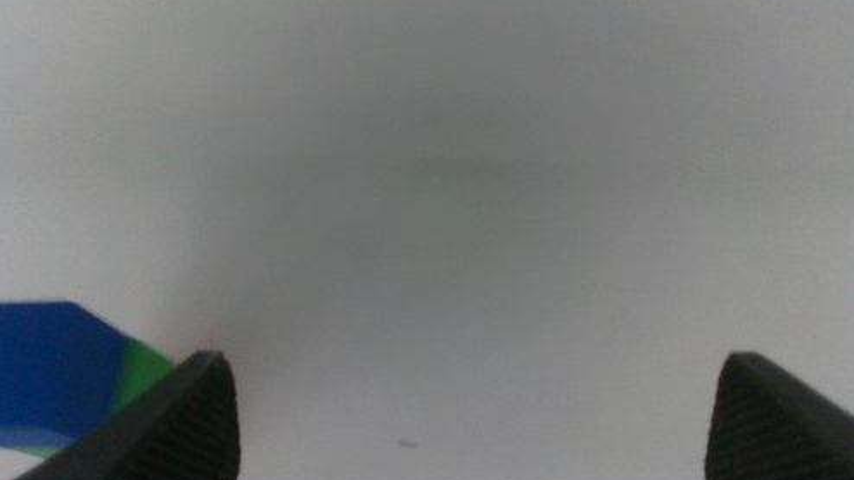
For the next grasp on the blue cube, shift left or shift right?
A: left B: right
A
